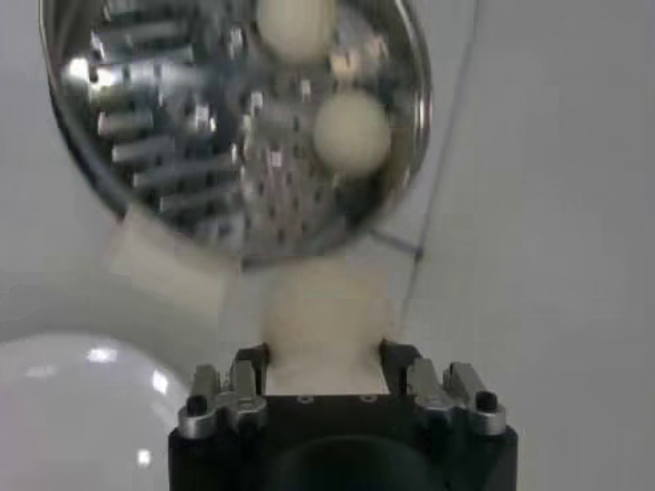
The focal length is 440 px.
Query: Tell me if point <163, 195> is beyond 70 centimetres from the camera. Reply YES or NO.
Result: NO.
Query: depth from camera for point <59, 388>
Answer in centimeters. Digits only.
Result: 42
Query: Which one is closer up, point <18, 364> or point <654, 467>?
Result: point <18, 364>
Query: Tell me the distance from the viewpoint to point <307, 246>. Answer in centimeters. Digits only.
Result: 39
Query: If you measured straight from point <27, 450> to point <4, 63> with a ruler, what would you get? Answer in centimeters. Digits only.
Result: 38
Query: Tell me the distance between point <307, 246> and point <18, 364>. Answer in centimeters. Digits only.
Result: 29
